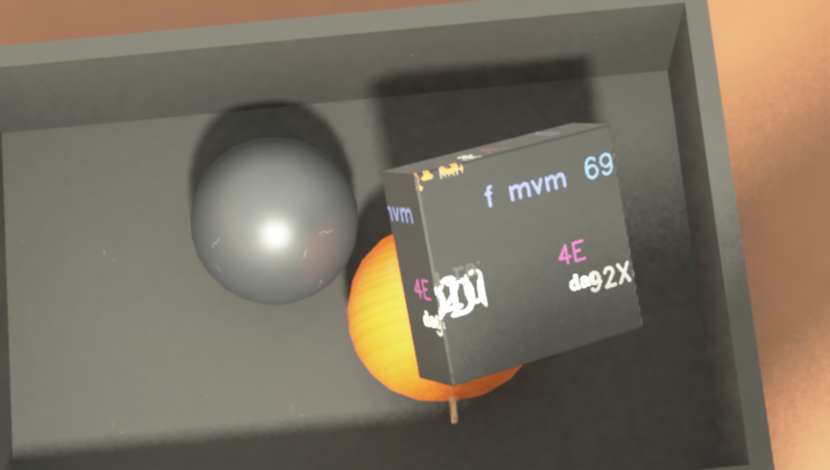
As for the box near x=512, y=252 and the point at x=683, y=201, the farther away is the point at x=683, y=201.
Between the box near x=512, y=252 and the ball near x=274, y=220, the distance is 3.9in.
The estimated depth of the ball near x=274, y=220 from the camera is 30.8in.
In camera coordinates, the point at x=463, y=137 has a depth of 33.8in.
The depth of the point at x=669, y=397 is 32.5in.
